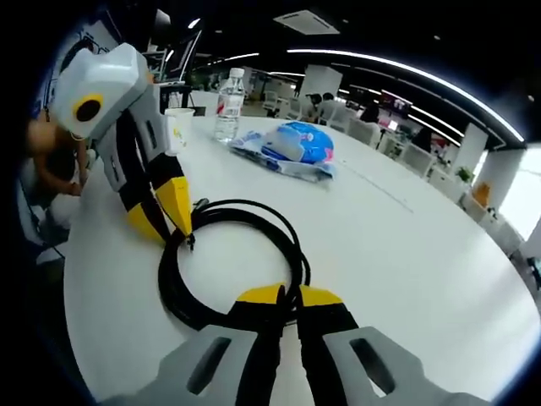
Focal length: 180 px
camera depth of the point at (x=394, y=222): 28.2 centimeters
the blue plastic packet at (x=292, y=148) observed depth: 31.5 centimeters
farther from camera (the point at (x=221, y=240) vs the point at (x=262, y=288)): The point at (x=221, y=240)
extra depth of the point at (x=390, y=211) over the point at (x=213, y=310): 21.0 centimeters
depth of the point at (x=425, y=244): 25.2 centimeters
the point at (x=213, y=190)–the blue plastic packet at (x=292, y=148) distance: 16.2 centimeters
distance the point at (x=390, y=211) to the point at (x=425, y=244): 9.9 centimeters
